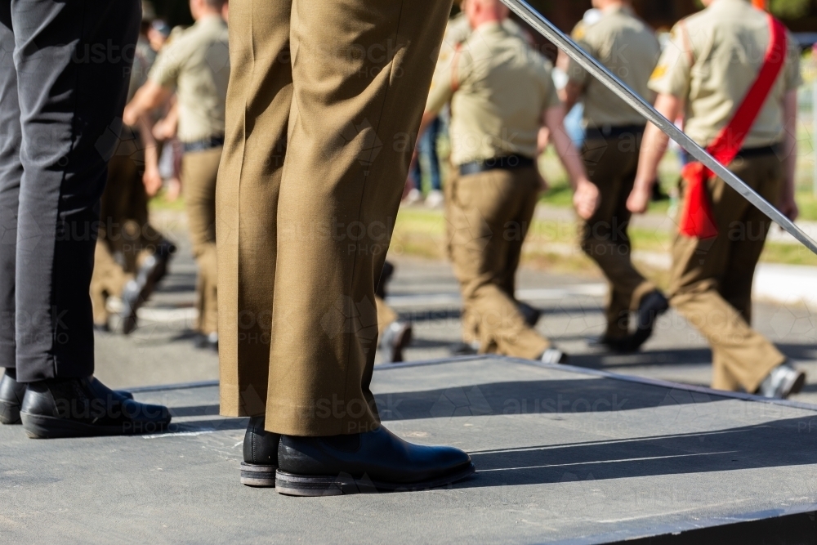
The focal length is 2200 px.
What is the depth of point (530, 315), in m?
11.989
